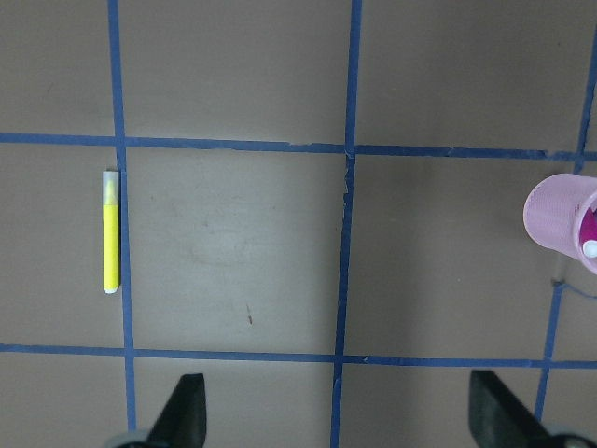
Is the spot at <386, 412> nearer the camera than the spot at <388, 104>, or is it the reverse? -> spot at <388, 104>
